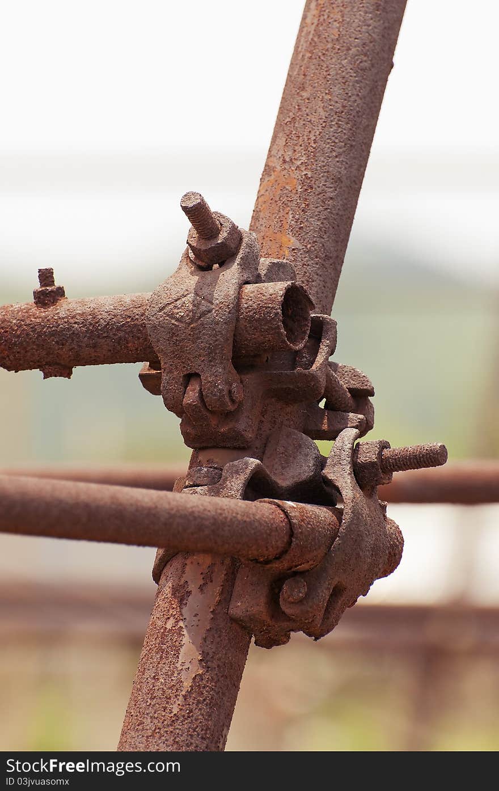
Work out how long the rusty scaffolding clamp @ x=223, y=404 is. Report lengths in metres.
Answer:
It measures roughly 0.208m.
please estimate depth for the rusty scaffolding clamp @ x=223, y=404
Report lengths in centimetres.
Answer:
Estimated at 69.7cm.
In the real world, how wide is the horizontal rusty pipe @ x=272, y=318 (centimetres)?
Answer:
It's about 3.4cm across.
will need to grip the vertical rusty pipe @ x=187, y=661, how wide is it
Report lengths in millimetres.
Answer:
47mm wide.
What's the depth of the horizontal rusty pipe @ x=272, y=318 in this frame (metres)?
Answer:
Estimated at 0.681m.
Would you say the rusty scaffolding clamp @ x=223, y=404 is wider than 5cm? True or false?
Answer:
true
